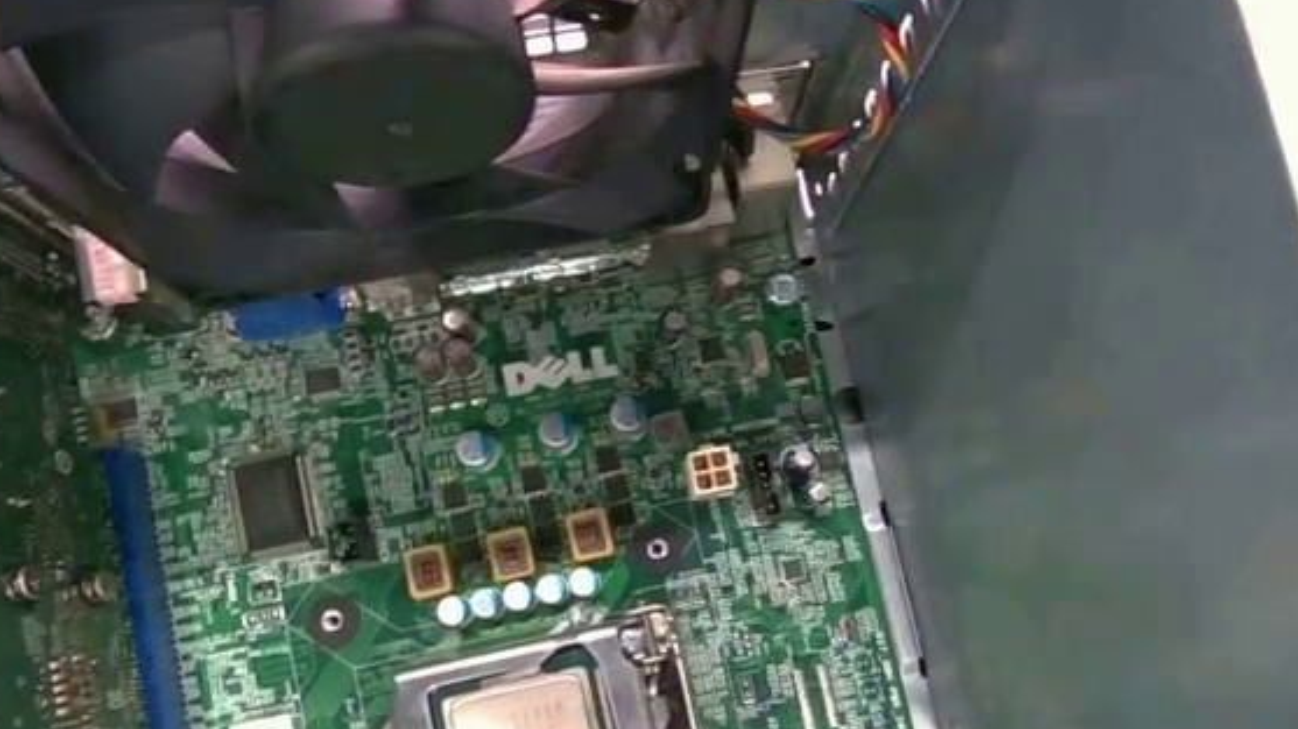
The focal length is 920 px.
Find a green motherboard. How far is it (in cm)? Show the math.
Position in the image: (520, 604)
Edges: (161, 689), (876, 591)
Size in the image = sqrt((876 - 161)^2 + (689 - 591)^2) = 722 px
Physical size ≈ 16.1 cm
Distance from the camera = focal length * physical size / size in the image = 920 * 16.1 / 722 = 20.5 cm
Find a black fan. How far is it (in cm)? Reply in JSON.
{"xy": [278, 110], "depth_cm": 11.5}
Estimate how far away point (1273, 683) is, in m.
0.103
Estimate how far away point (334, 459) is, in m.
0.212
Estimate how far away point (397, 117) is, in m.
0.122
